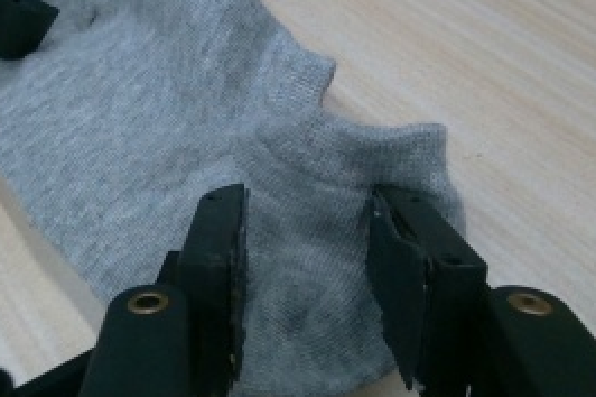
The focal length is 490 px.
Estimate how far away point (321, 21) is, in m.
0.155
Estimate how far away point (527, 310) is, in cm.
6.5
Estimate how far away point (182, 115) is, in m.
0.121
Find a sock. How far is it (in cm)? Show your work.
Location: (173, 117)
Edges: (97, 295), (283, 28)
Apparent span = sqrt((283 - 97)^2 + (295 - 28)^2) = 325 px
Actual span: about 7.6 cm
Depth = focal length * actual span / apparent span = 490 * 7.6 / 325 = 11.5 cm
